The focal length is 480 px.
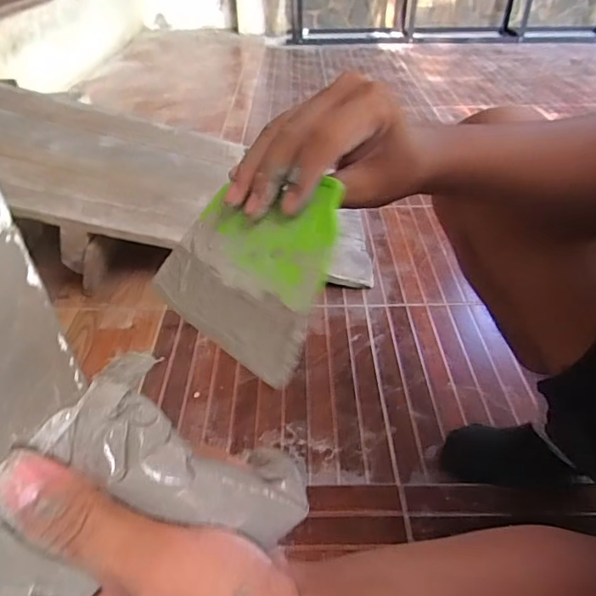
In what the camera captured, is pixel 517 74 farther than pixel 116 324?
Yes

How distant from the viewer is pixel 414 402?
2.516ft

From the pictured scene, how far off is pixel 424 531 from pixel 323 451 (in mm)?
178

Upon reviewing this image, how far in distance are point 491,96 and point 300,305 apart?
215.7 cm

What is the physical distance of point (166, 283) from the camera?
30.6 centimetres

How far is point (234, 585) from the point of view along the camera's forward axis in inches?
5.93

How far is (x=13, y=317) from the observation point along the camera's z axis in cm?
36.5

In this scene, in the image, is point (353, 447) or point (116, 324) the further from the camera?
point (116, 324)

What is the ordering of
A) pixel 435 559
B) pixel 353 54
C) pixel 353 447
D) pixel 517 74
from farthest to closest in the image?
pixel 353 54, pixel 517 74, pixel 353 447, pixel 435 559

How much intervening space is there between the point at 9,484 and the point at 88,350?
78.5 cm

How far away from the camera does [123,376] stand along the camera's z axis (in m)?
0.155

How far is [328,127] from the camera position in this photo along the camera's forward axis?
0.244 m

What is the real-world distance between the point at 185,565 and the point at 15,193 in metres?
0.924

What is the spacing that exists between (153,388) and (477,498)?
0.508 metres

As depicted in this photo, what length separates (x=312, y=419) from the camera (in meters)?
0.744

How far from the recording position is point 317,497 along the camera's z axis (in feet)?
1.988

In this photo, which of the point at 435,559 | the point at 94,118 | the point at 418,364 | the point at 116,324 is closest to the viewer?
the point at 435,559

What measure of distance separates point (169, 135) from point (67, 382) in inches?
37.08

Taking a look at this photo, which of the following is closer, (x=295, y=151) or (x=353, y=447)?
(x=295, y=151)

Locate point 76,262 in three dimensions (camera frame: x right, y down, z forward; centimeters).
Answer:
(-42.6, -6.8, 92.2)

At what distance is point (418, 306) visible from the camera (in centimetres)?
96.0

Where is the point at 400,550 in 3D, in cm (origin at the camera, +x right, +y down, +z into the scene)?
(5.2, 12.8, 24.2)

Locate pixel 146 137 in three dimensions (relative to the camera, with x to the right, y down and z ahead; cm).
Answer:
(-37.7, -39.8, 119.1)
